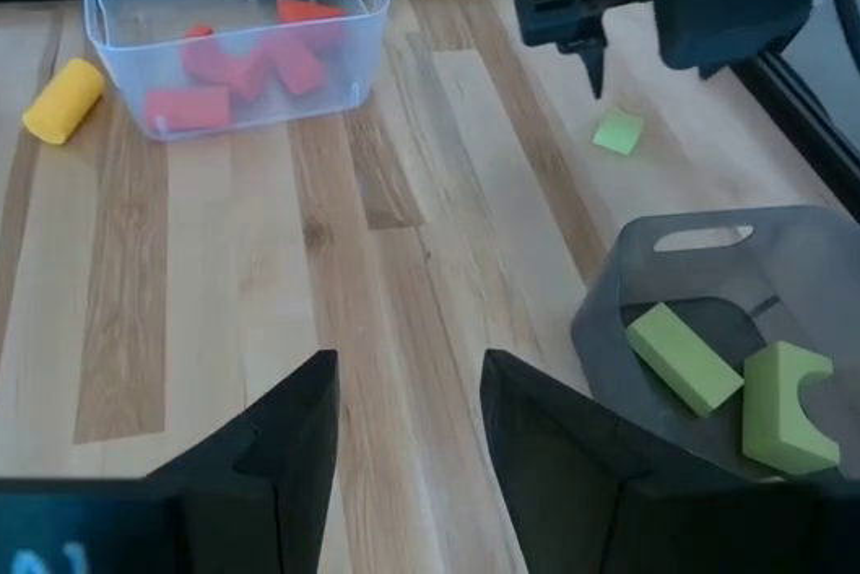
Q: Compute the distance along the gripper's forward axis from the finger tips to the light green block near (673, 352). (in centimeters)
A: 17.1 cm
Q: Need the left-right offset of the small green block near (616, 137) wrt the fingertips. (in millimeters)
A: 186 mm right
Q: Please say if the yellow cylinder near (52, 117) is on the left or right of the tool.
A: left
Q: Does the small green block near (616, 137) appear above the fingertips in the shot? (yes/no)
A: yes
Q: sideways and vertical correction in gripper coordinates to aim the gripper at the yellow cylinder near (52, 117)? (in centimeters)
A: 22.4 cm left, then 3.6 cm up
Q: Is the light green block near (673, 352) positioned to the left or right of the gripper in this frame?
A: right
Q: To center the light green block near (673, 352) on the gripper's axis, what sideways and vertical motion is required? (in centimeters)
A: 16.9 cm right, then 8.6 cm down
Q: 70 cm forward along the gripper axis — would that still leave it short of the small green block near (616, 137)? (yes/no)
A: no
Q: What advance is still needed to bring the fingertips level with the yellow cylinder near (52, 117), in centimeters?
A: 28.3 cm
